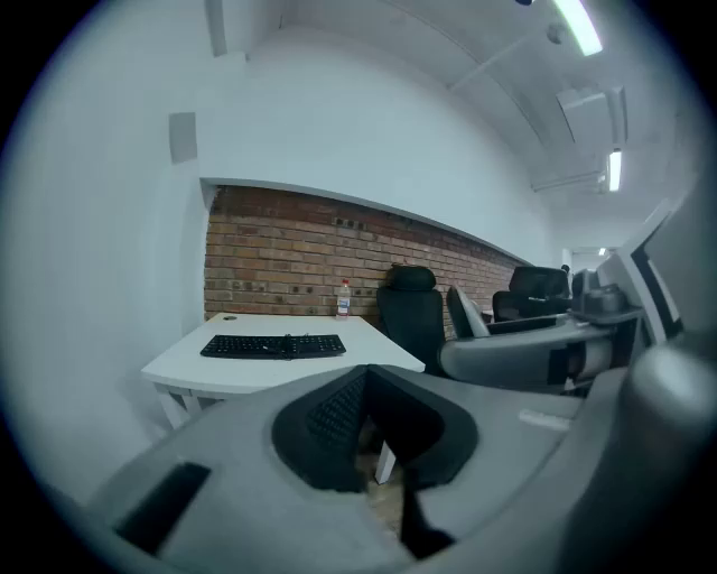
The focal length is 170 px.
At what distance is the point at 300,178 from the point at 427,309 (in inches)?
40.02

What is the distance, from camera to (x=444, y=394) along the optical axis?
0.215 ft

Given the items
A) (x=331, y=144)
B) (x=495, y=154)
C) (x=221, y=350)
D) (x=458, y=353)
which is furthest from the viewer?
(x=495, y=154)

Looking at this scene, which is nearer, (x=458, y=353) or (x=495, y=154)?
(x=458, y=353)

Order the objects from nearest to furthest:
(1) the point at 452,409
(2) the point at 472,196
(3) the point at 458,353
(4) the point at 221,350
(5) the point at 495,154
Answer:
(1) the point at 452,409
(3) the point at 458,353
(4) the point at 221,350
(2) the point at 472,196
(5) the point at 495,154

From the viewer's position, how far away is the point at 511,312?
2.600ft

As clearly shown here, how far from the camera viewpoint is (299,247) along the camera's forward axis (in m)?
0.883

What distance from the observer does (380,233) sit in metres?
1.052

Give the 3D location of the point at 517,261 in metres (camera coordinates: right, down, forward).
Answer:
(2.161, -0.336, 1.855)

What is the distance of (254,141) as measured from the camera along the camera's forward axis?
588 millimetres

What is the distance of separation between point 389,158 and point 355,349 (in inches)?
41.13

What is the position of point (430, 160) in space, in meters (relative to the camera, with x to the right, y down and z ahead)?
(0.486, -0.882, 0.984)

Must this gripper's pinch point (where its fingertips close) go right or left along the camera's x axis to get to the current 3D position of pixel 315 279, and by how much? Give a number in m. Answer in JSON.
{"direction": "left", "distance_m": 0.268}

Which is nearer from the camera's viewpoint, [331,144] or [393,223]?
[331,144]

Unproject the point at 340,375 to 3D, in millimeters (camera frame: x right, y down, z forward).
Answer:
(-13, 53, 93)

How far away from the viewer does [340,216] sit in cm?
94.8

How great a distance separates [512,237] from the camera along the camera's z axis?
150.7cm

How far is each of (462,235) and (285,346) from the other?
155.6cm

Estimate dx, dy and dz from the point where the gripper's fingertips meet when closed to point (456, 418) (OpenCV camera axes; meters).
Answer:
(0.028, -0.003, -0.061)

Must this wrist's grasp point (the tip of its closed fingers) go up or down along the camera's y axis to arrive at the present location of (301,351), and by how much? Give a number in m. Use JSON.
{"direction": "down", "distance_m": 0.144}

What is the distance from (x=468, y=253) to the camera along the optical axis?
1.399 meters

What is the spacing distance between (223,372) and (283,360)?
0.552 ft

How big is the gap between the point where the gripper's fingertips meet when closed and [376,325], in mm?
1014

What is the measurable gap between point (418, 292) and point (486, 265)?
1.100m

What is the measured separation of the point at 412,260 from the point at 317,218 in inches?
27.37

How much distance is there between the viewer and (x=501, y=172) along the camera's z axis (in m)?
1.372

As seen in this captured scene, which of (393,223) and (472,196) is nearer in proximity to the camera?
(393,223)
